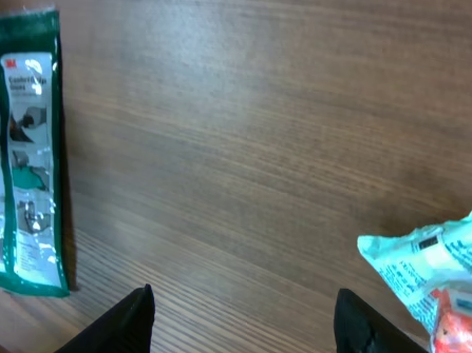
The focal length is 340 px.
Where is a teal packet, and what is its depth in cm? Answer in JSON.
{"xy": [11, 41], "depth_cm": 33.3}
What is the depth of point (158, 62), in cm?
28.0
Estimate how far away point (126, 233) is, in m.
0.322
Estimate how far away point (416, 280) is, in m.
0.194
